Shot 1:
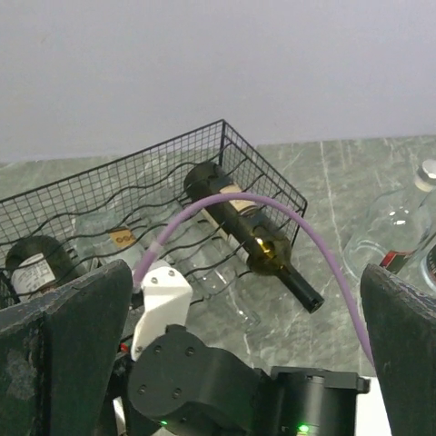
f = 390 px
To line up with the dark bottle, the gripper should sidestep left.
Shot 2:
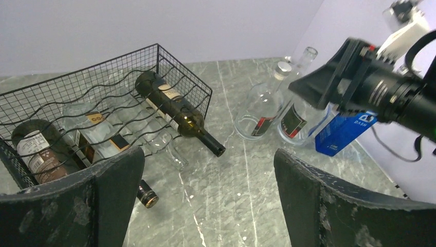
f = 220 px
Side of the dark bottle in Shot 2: left.
